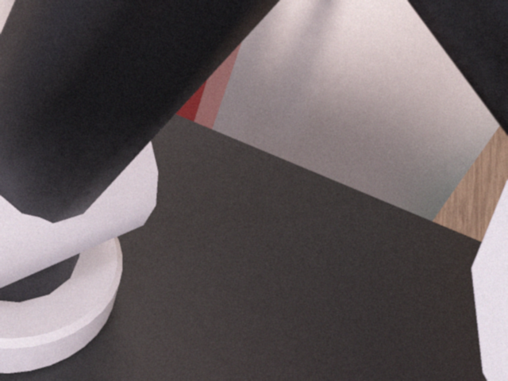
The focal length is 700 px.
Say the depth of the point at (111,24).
Roughly 0.226 meters.

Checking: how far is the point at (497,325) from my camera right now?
Maybe 0.138 meters.

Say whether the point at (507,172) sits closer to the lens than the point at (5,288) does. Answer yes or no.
no

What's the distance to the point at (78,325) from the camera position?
Roughly 0.419 meters from the viewpoint.

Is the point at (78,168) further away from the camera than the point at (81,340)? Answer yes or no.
no

